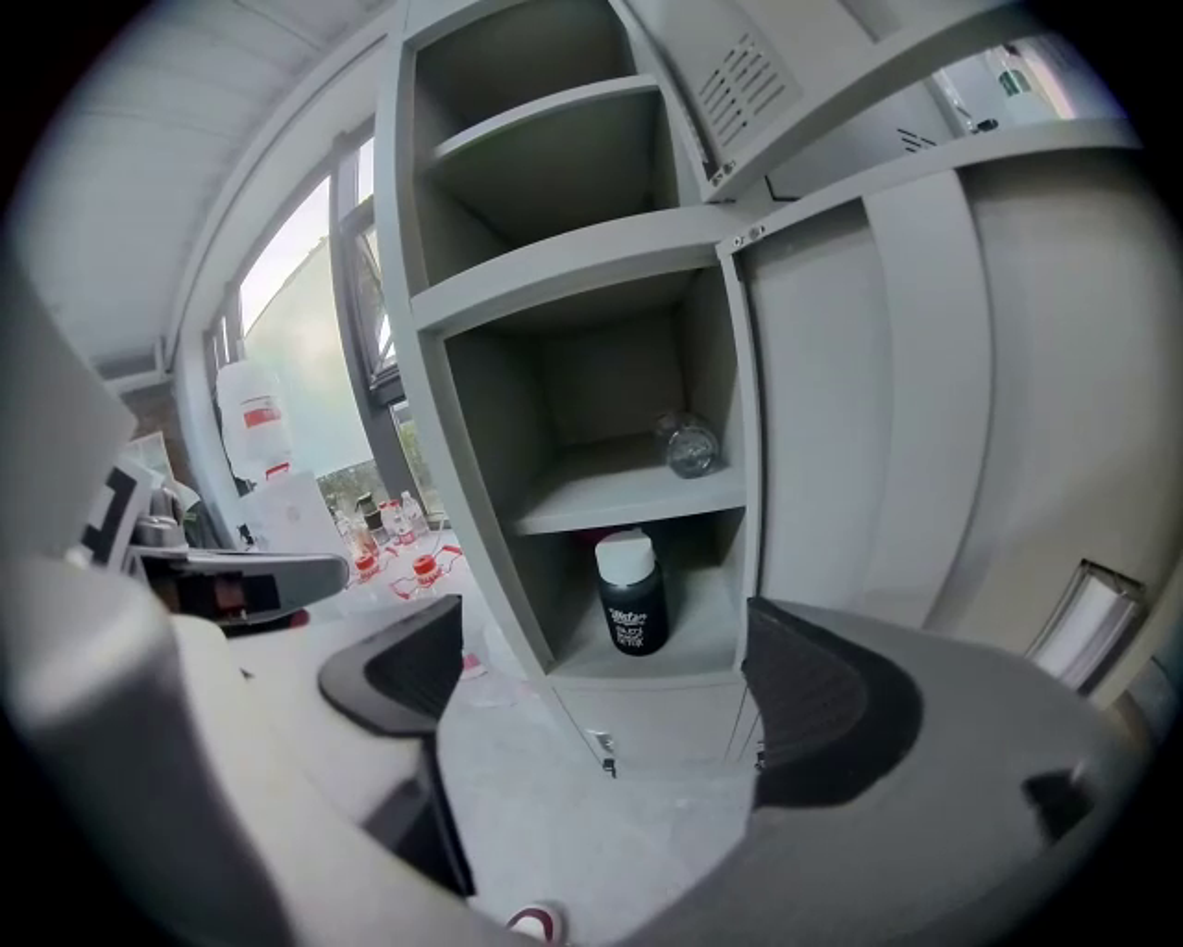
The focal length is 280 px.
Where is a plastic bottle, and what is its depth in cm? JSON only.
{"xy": [631, 583], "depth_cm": 30.3}
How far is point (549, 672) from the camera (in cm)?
32.6
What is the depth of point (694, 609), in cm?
38.7
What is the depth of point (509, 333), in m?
0.416
